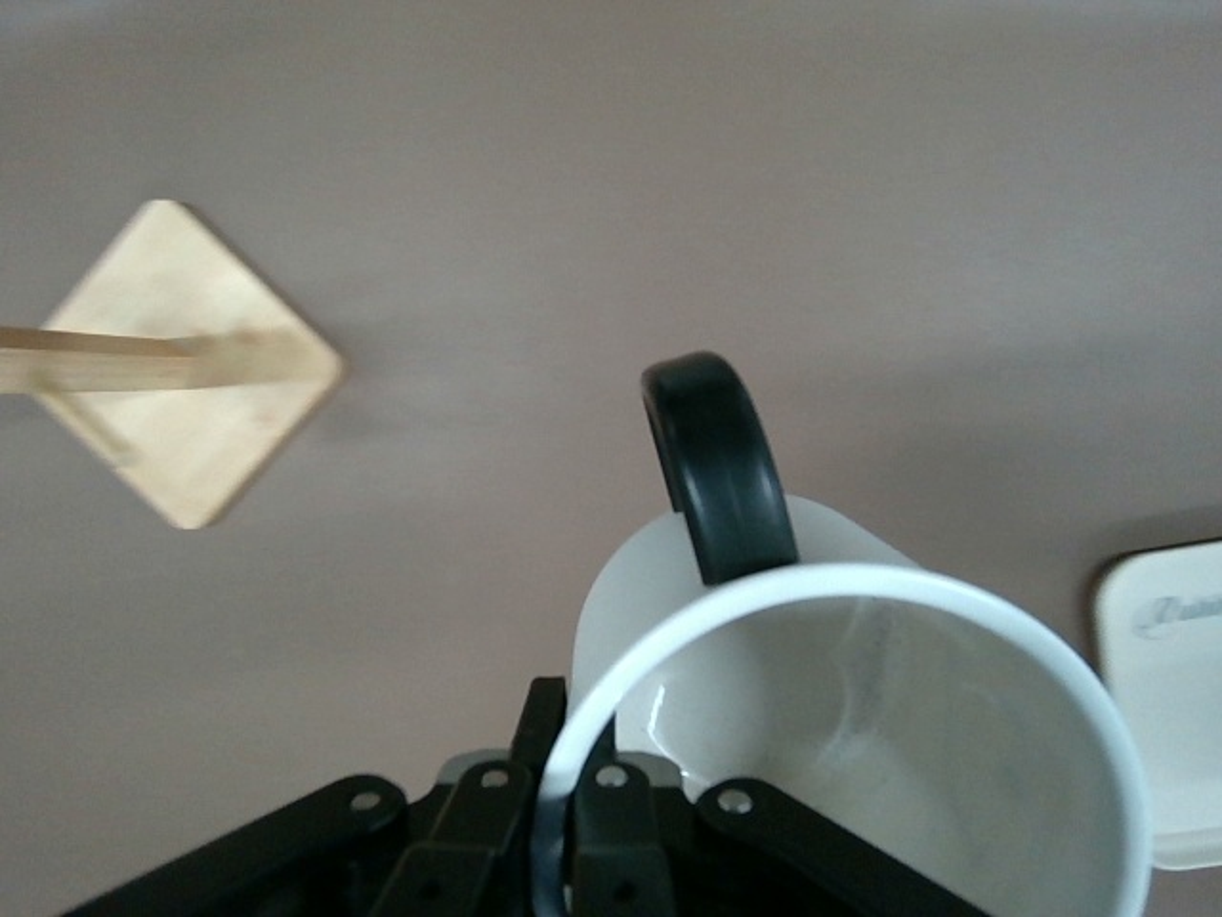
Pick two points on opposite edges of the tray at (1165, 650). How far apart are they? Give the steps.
Real span ≈ 21.7 cm
Edges: (1157, 551), (1157, 868)
Span in pixels = 868 − 551 = 317 px
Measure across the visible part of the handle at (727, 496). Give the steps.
Real span ≈ 3.9 cm
Edges: (687, 356), (749, 573)
Span in pixels = √((749 − 687)² + (573 − 356)²) = 226 px
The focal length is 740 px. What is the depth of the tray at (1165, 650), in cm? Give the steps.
Depth = focal length × real span / span in pixels = 740 × 21.7 / 317 = 50.7 cm
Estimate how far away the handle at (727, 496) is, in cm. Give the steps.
Depth = focal length × real span / span in pixels = 740 × 3.9 / 226 = 12.8 cm
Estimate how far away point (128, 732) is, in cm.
52.4
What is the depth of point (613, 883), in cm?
8.7
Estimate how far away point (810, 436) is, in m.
0.481
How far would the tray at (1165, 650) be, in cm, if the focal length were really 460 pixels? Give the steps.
Depth = focal length × real span / span in pixels = 460 × 21.7 / 317 = 31.5 cm
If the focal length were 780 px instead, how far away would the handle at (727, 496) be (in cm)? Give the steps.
Depth = focal length × real span / span in pixels = 780 × 3.9 / 226 = 13.5 cm
